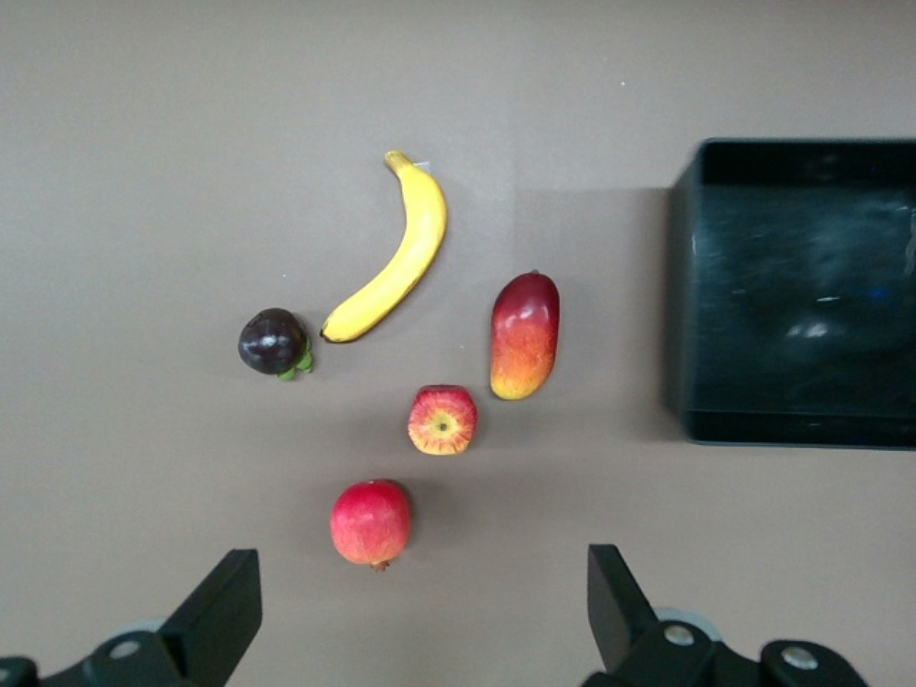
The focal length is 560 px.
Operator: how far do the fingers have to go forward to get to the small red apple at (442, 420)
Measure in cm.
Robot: Around 33.7 cm
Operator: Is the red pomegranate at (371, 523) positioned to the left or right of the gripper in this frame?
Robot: Left
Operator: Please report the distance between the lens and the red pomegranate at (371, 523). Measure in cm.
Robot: Around 51.0 cm
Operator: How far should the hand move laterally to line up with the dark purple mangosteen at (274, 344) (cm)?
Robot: Left: 16.1 cm
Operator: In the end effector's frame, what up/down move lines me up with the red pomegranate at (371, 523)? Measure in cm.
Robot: Down: 12.7 cm
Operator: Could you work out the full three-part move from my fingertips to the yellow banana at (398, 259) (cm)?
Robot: Left: 5.0 cm; up: 11.4 cm; forward: 36.4 cm
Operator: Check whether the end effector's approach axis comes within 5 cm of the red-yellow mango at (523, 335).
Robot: No
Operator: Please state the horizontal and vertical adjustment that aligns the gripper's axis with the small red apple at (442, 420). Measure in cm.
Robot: Left: 0.8 cm; down: 3.1 cm
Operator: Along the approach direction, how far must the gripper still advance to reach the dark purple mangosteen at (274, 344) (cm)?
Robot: Around 34.2 cm
